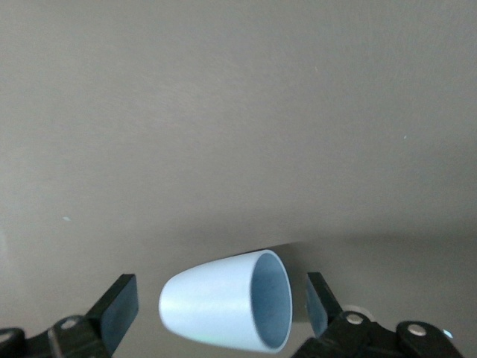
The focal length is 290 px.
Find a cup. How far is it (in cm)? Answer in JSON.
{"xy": [223, 309], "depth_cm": 21.4}
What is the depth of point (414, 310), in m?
0.24
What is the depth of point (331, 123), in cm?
23.1
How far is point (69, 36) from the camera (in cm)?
30.0
